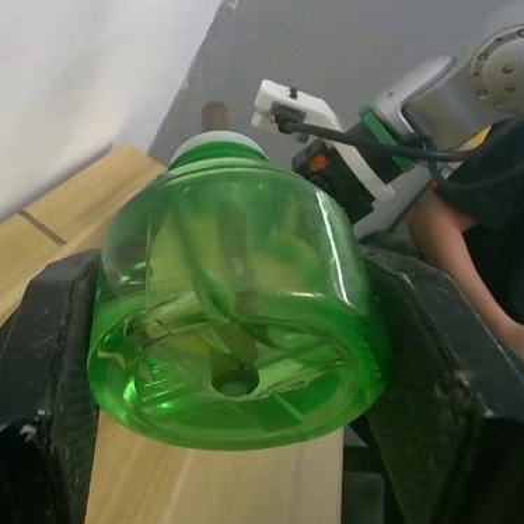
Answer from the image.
Moving the small white cap at pixel <215, 136> toward the green bottle at pixel <240, 336>: up or down, as seen in the picture? down
In this gripper camera view, is the green bottle at pixel <240, 336> narrow enough to fit between fingers that open to 9.4 centimeters? Yep
To get to the green bottle at pixel <240, 336>, which way along the depth axis does the small white cap at pixel <215, 136> move, closer to the camera or farther from it? closer
